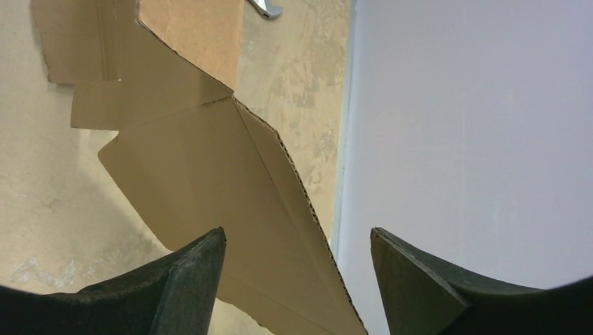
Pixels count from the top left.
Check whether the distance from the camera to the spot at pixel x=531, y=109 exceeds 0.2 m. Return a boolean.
True
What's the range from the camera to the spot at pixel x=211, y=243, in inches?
4.8 in.
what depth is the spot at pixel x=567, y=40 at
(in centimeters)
40.2 cm.
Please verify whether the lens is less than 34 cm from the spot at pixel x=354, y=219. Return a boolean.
False
